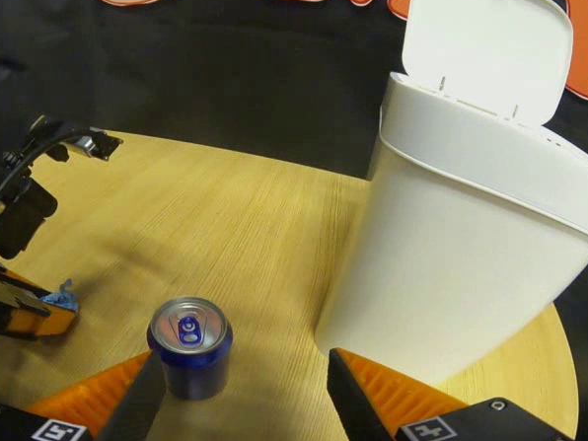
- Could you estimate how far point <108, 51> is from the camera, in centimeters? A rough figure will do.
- about 52 cm
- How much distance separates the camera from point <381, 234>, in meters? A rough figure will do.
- about 0.19 m
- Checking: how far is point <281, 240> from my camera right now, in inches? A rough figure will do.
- about 17 in
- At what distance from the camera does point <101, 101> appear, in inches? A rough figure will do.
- about 24 in
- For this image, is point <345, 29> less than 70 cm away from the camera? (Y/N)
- Y
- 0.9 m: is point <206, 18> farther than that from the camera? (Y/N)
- N
